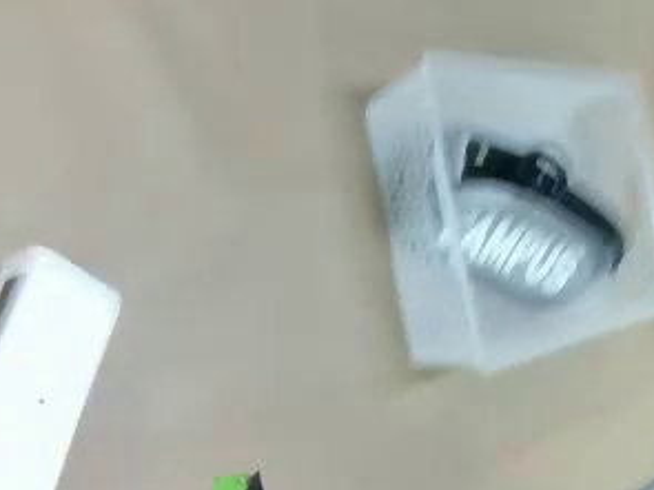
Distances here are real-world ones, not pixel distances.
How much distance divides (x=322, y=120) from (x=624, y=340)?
394mm

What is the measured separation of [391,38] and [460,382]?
0.893 ft

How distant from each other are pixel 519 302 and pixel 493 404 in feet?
0.311

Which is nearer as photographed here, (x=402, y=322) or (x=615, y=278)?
(x=402, y=322)

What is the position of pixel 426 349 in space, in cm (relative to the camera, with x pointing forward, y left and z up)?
(56.1, -7.0, -7.4)

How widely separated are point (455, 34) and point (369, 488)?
37.8 cm

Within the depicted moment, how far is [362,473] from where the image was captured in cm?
53.0

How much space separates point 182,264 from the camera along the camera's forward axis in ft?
1.565

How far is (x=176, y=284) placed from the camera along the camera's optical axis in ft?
1.550

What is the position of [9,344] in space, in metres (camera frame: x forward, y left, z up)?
(0.336, 0.141, -0.044)

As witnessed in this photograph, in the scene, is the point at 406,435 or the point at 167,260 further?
the point at 406,435

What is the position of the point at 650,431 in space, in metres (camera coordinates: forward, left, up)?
(0.755, -0.325, -0.191)

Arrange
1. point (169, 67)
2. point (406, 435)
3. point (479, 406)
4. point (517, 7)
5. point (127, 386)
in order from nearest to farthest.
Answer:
point (127, 386)
point (169, 67)
point (406, 435)
point (479, 406)
point (517, 7)

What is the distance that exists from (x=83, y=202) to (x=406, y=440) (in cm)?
27.9

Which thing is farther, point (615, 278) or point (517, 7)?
point (517, 7)

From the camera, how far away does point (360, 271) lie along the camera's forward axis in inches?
22.00

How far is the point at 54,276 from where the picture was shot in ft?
1.169

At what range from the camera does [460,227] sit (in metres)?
0.538

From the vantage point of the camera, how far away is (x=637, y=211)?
27.61 inches

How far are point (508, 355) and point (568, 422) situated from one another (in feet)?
0.614

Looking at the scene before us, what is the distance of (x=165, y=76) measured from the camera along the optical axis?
490 mm

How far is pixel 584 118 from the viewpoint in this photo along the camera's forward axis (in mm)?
714

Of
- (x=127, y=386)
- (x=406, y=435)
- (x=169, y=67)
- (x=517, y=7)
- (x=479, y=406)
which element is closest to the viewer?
(x=127, y=386)
